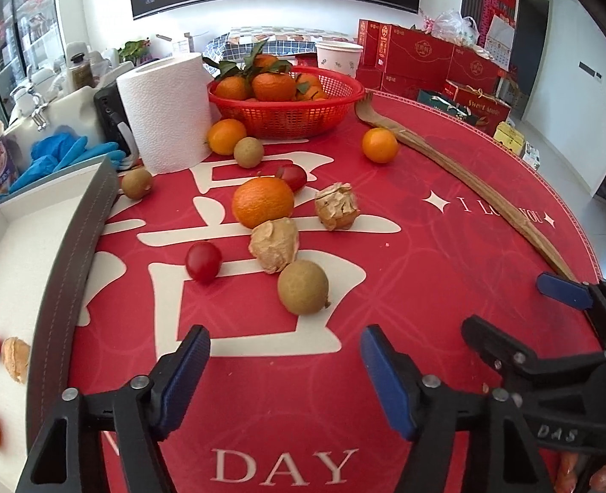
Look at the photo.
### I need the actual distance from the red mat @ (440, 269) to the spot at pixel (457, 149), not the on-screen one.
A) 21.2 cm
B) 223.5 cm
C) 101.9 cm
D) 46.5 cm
A

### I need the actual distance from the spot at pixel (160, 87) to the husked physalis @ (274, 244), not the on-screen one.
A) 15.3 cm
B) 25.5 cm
A

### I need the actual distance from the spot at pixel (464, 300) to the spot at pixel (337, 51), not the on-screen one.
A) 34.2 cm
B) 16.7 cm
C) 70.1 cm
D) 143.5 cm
A

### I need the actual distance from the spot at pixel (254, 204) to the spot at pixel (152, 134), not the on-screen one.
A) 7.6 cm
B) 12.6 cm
B

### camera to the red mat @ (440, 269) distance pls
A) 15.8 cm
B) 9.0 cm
A

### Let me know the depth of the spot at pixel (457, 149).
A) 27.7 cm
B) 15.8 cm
A

